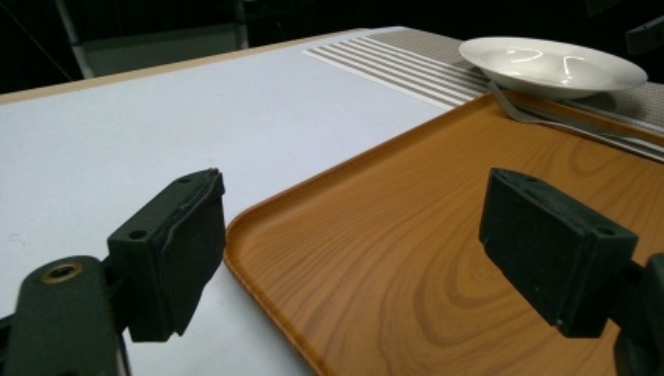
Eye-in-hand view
Input: Pick the farther one: point 185,304 or point 41,224.
Output: I think point 41,224.
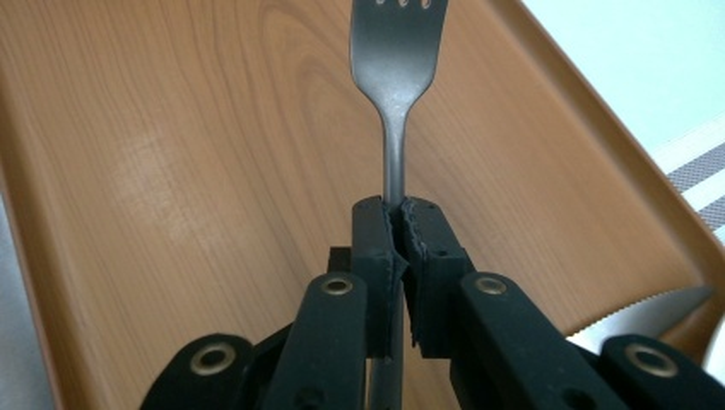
Input: Pick the farther one: point 433,263 or point 546,219.
Output: I think point 546,219.
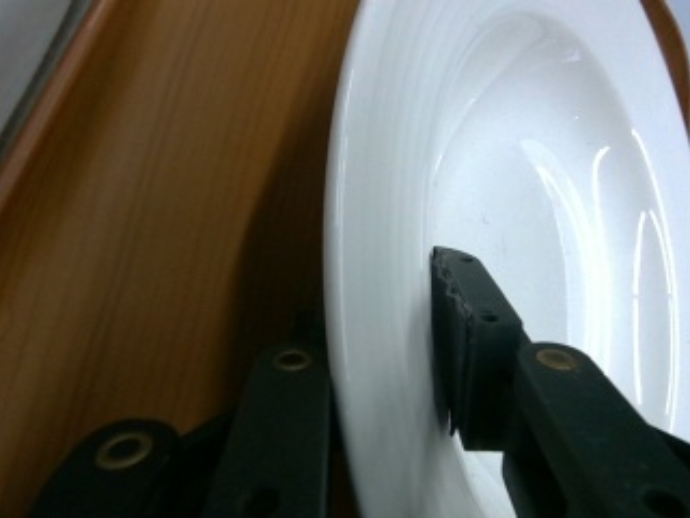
Input: Pick the farther one: point 309,378 or point 130,385.
Output: I think point 130,385.
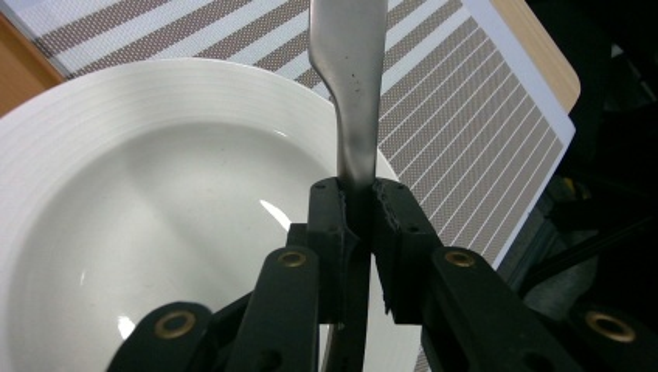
Input: Pick the farther one: point 399,179 or point 303,285.
Output: I think point 399,179.
